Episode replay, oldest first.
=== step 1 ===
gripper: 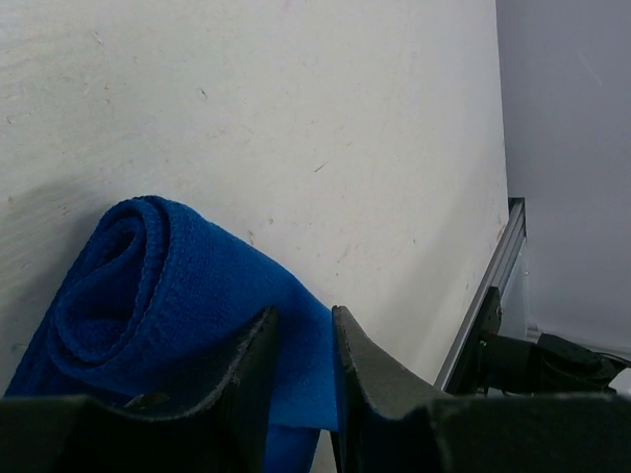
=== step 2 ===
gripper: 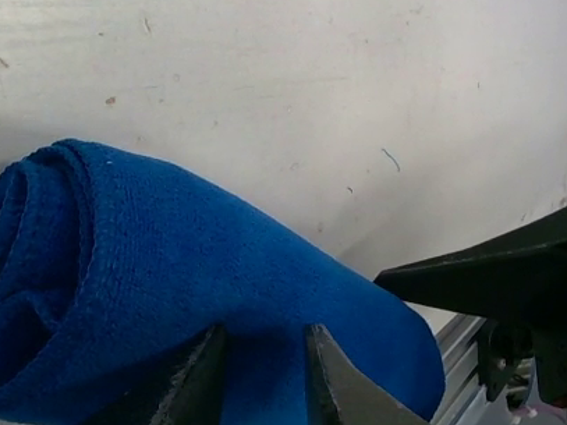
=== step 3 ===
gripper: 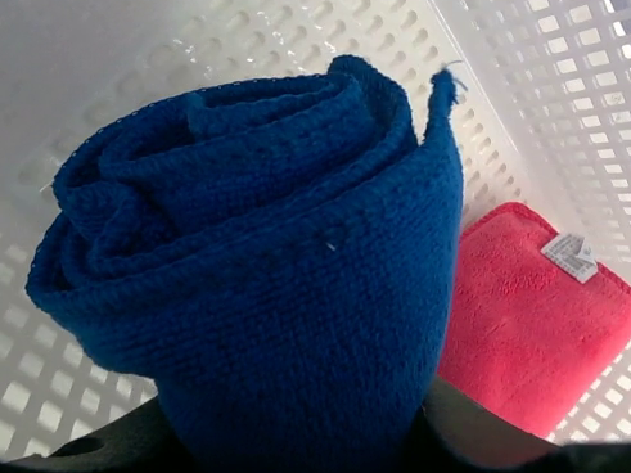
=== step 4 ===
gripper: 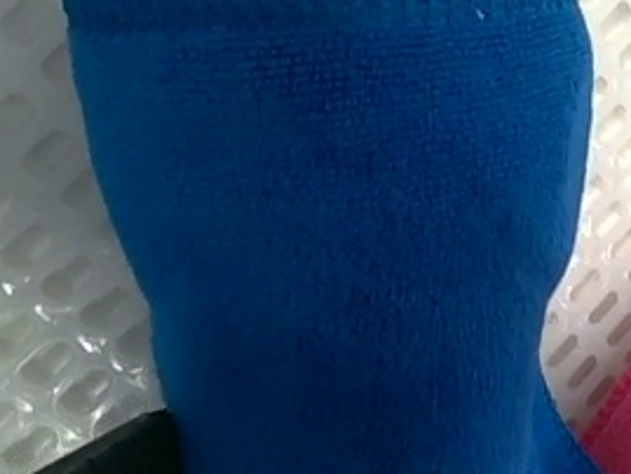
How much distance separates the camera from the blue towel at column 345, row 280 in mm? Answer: 126 mm
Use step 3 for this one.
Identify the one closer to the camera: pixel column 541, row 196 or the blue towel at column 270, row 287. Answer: The blue towel at column 270, row 287
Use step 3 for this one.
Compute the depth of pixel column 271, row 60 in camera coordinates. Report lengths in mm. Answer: 209 mm
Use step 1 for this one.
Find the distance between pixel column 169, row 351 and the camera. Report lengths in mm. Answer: 108 mm
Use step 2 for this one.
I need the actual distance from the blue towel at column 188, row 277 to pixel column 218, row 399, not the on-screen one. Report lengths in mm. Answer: 30 mm
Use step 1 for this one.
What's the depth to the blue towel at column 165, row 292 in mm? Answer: 103 mm
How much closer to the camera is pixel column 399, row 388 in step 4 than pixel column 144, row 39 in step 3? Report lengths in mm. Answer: 59 mm
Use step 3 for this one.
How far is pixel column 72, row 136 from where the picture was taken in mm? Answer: 189 mm
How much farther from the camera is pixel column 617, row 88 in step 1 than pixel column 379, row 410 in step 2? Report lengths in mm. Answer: 412 mm
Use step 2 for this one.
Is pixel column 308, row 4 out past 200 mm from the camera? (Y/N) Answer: Y
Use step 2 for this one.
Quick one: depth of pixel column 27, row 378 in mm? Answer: 102 mm
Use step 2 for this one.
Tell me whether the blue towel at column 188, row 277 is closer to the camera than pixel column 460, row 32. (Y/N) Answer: Y
